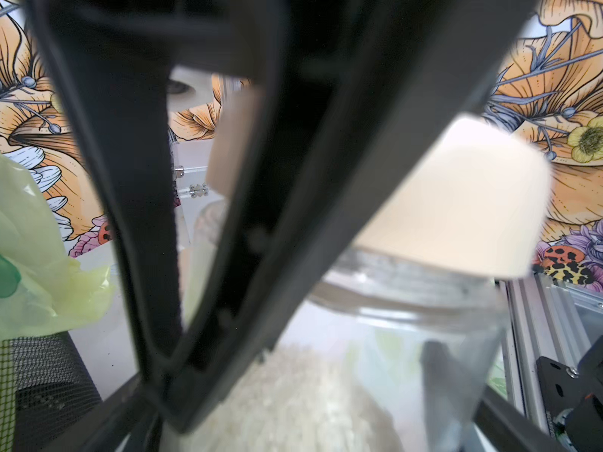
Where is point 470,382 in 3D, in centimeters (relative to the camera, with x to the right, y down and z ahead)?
(4.3, 3.7, 6.5)

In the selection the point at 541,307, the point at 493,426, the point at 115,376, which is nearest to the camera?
the point at 493,426

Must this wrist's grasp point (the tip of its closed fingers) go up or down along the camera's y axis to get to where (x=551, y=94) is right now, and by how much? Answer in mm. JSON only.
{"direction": "up", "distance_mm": 241}

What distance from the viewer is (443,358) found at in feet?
0.202

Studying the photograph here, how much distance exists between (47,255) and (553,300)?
0.676m

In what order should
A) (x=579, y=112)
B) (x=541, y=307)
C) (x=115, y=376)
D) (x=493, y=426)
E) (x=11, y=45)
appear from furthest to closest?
(x=541, y=307), (x=579, y=112), (x=11, y=45), (x=115, y=376), (x=493, y=426)

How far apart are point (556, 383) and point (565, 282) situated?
26.3 cm

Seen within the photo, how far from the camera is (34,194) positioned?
163 millimetres

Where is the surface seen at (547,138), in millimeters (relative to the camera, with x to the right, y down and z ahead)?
(408, -137, 408)

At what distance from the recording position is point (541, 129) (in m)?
0.407

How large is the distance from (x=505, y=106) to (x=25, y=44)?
74.6 centimetres

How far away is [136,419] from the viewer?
75 millimetres

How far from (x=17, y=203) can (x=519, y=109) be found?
0.612 metres

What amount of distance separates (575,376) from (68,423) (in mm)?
581

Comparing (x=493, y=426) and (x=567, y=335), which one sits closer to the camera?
(x=493, y=426)

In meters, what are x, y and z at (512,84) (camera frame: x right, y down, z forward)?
(0.345, -0.217, 0.399)

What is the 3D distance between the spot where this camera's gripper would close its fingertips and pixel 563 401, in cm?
39.1

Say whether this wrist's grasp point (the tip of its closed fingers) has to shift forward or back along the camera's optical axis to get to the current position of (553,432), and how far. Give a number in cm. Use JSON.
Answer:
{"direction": "forward", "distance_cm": 17.9}

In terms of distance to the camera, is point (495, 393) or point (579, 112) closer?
point (495, 393)

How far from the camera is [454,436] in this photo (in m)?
0.068

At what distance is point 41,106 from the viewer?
394 mm

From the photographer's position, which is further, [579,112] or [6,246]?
[579,112]

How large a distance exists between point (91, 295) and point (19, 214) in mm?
66

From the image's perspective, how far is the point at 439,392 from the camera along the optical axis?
0.207 feet

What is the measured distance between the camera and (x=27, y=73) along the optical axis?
0.374 meters

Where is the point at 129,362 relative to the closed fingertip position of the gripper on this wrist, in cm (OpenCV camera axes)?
(-21.6, 11.1, 22.9)

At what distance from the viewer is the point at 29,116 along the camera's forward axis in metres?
0.387
